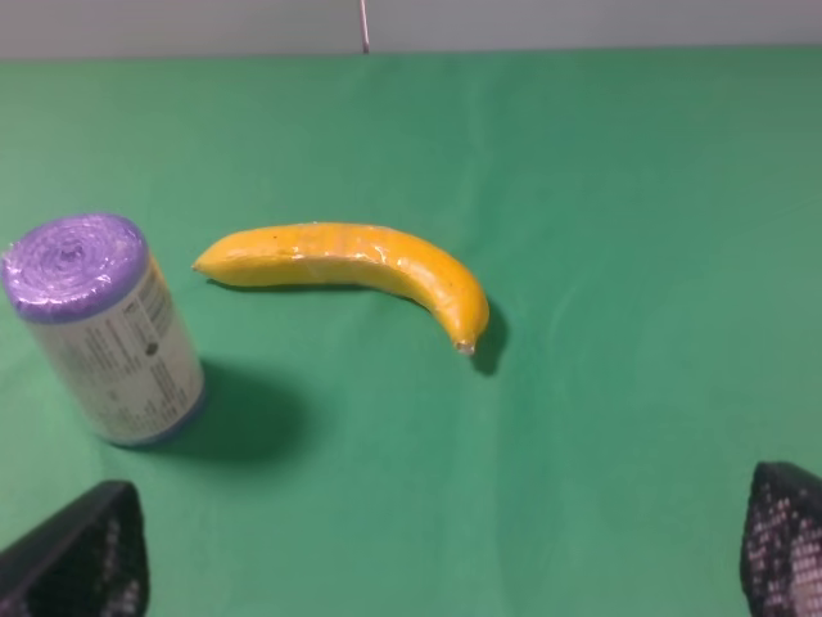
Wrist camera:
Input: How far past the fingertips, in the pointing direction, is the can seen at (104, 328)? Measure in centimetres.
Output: 21.3
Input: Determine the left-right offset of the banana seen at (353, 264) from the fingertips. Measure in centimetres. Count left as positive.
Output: 3.5
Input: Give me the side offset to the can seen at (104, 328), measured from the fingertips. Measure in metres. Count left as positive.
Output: 0.136
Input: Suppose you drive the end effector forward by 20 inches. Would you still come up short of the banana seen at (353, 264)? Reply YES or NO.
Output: NO.
